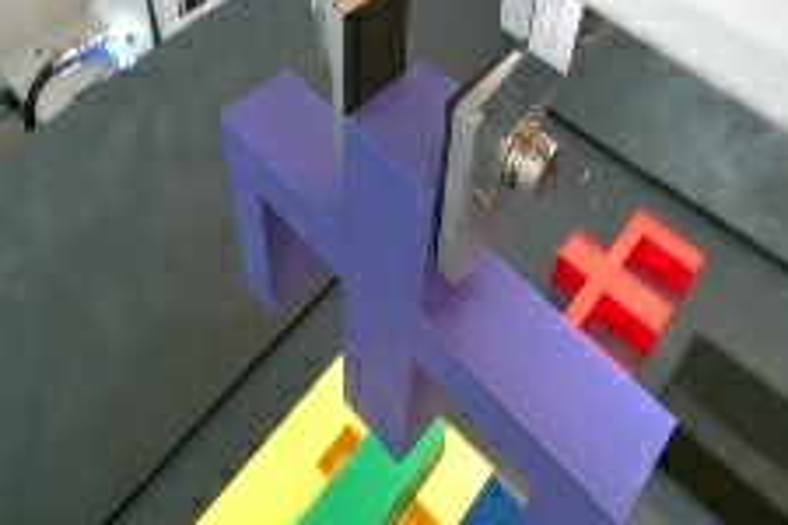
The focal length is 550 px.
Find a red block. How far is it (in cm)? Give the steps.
Location: (604, 288)
Edges: (564, 242), (673, 306)
Apparent size = sqrt((673 - 564)**2 + (306 - 242)**2) = 126 px
Physical size ~ 11.4 cm
Distance = focal length * physical size / apparent size = 550 * 11.4 / 126 = 49.8 cm
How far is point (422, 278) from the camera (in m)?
0.150
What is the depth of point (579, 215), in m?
0.569
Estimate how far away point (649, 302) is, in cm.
47.6
